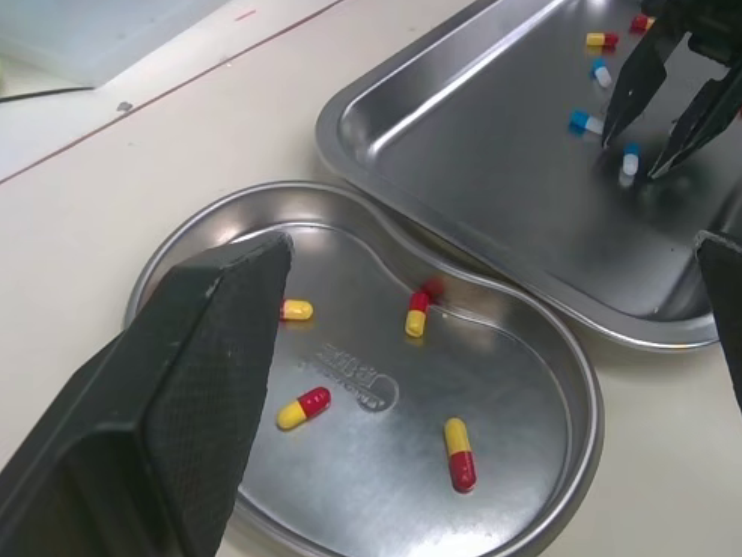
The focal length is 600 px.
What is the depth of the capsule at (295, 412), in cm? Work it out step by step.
Physical size ~ 2.0 cm
Edges: (277, 424), (329, 393)
Size in pixels = sqrt((329 - 277)**2 + (424 - 393)**2) = 61 px
Distance from the camera = focal length * physical size / size in pixels = 600 * 2.0 / 61 = 19.7 cm
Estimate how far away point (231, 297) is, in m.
0.07
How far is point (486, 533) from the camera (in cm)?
17.9
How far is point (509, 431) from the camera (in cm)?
20.0
